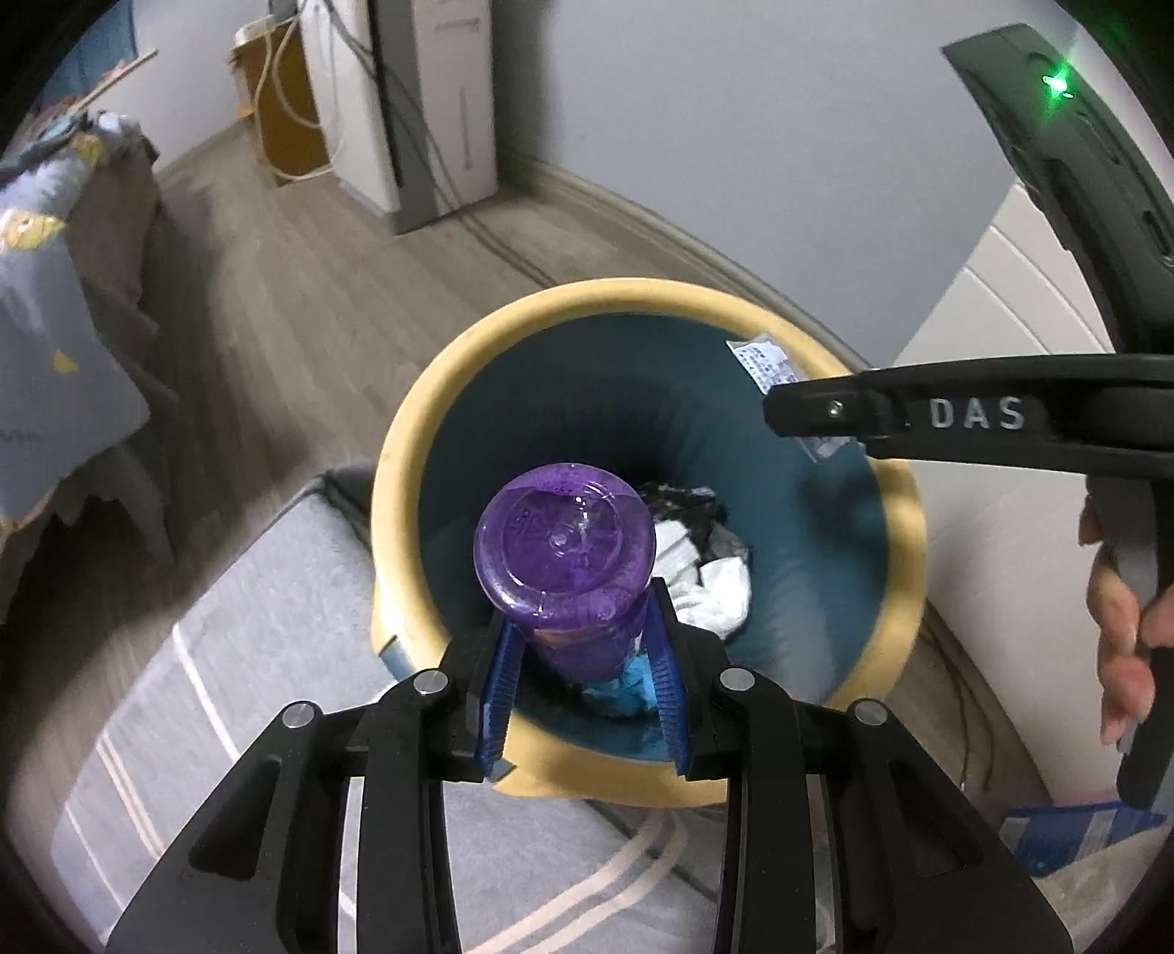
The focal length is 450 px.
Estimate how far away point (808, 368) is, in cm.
22.9
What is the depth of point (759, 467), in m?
0.302
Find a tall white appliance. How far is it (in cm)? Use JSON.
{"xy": [409, 130], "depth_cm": 52.5}
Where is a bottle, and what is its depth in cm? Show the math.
Location: (564, 544)
Edges: (473, 556), (647, 584)
Size in pixels = sqrt((647 - 473)^2 + (584 - 556)^2) = 176 px
True size: about 4.2 cm
Depth = focal length * true size / size in pixels = 450 * 4.2 / 176 = 10.7 cm
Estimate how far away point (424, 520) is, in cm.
18.4
